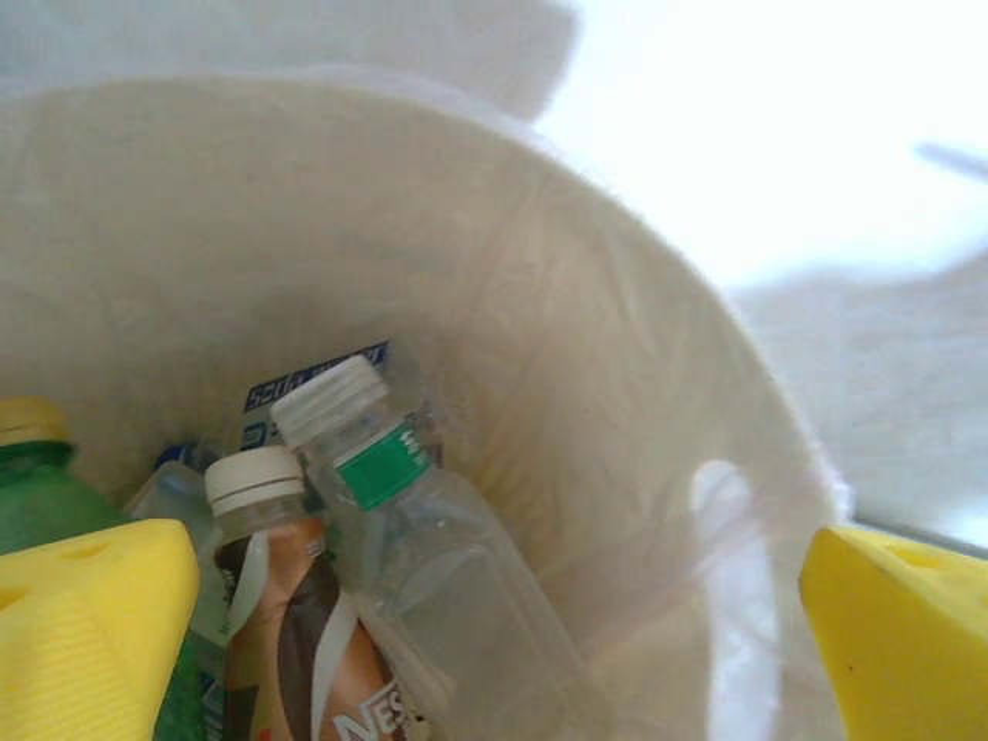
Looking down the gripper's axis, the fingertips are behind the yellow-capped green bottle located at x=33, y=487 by 7cm.
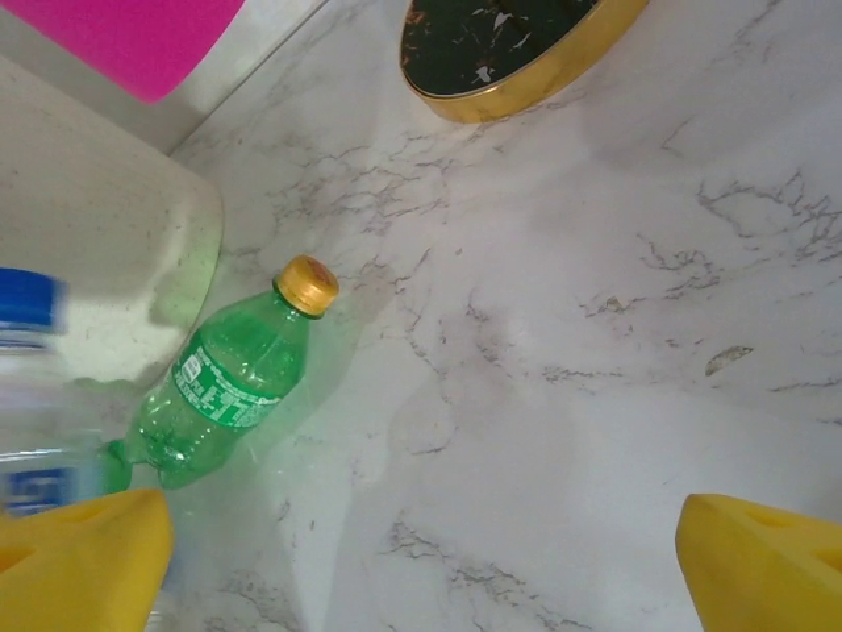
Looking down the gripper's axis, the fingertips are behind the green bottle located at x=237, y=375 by 15cm.
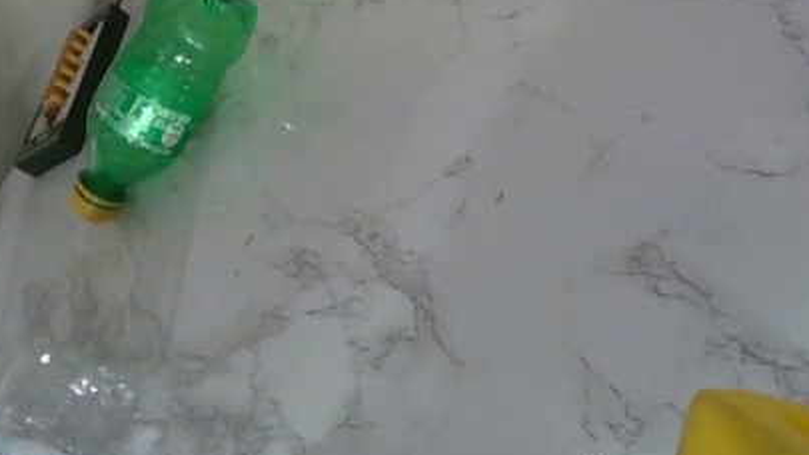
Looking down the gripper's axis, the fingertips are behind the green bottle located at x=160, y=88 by 33cm.
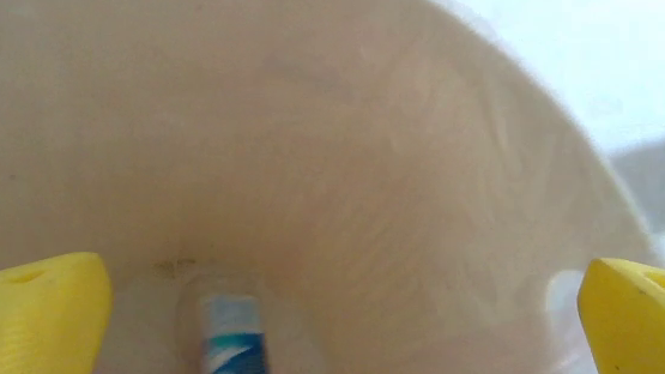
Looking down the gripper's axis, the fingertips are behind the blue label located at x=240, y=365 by 15cm.
